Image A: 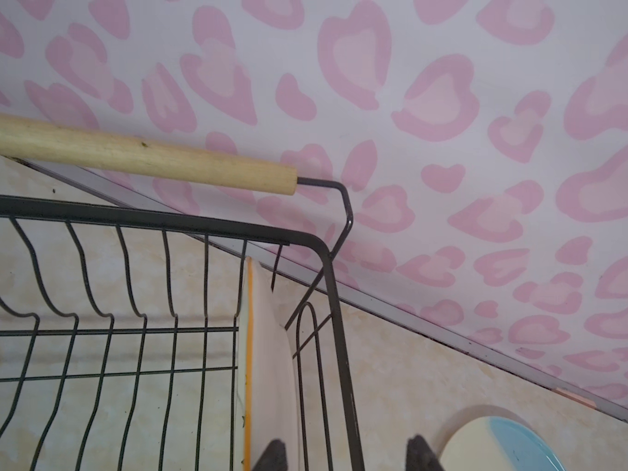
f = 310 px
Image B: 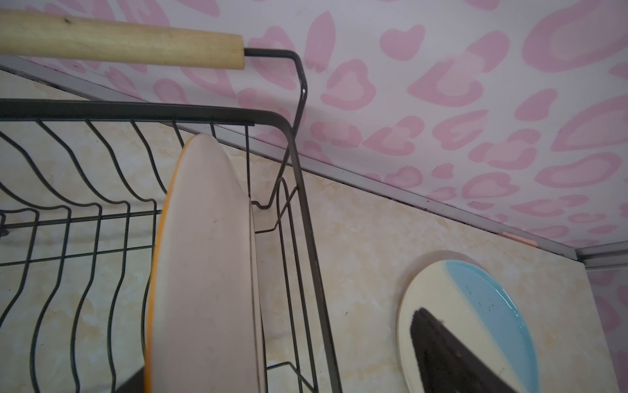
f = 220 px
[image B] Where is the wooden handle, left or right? left
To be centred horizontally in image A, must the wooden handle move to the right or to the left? right
